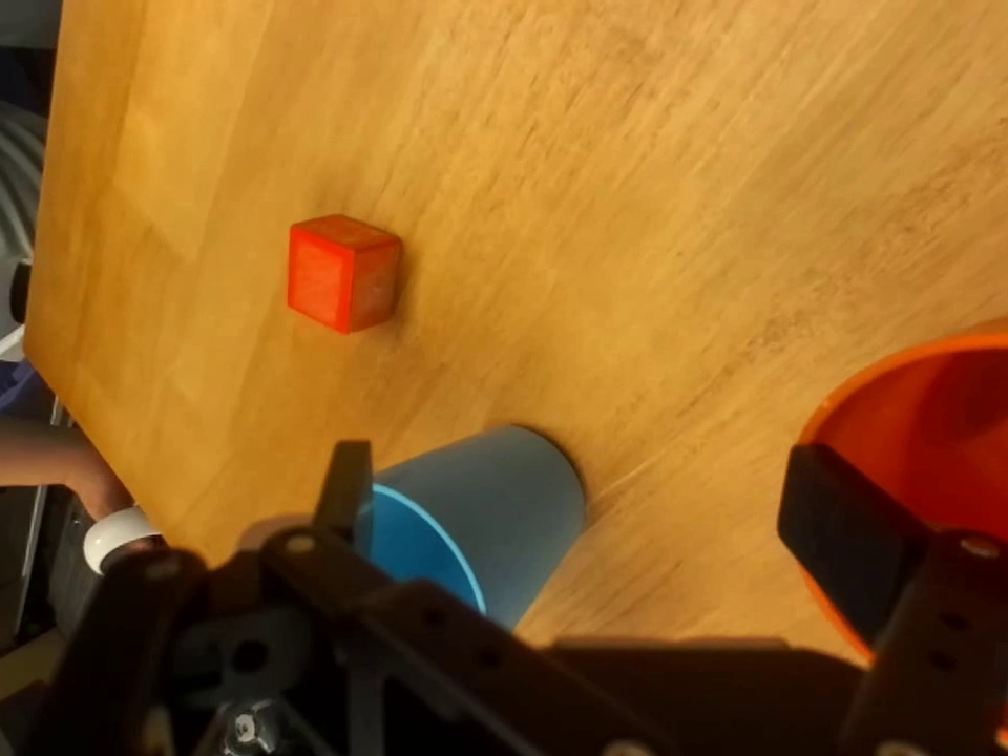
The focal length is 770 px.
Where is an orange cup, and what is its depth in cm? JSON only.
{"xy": [1005, 431], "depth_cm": 20.2}
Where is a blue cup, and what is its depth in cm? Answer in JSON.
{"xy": [506, 504], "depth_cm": 25.5}
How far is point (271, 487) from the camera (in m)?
0.431
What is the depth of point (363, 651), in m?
0.092
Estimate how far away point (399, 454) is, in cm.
35.5
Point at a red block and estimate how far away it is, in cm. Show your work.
Pixel: (343, 275)
Edges: (340, 333), (348, 217)
Apparent span = sqrt((348 - 340)^2 + (333 - 217)^2) = 116 px
Physical span ≈ 4.8 cm
Depth = focal length * physical span / apparent span = 770 * 4.8 / 116 = 31.9 cm
